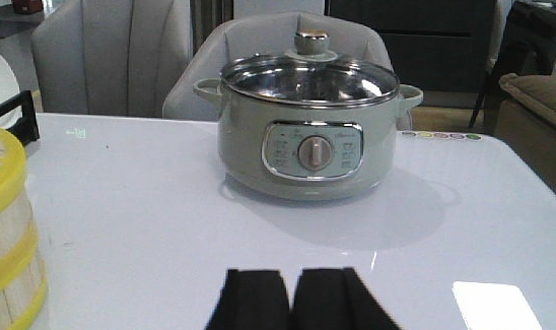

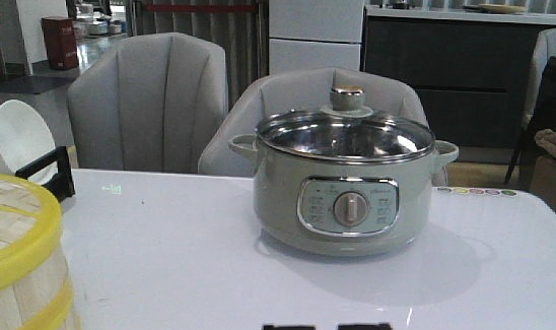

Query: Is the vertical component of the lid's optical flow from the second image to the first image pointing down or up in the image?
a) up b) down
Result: a)
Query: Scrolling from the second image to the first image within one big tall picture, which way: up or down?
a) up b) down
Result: b)
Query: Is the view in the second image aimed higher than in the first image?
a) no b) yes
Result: b)
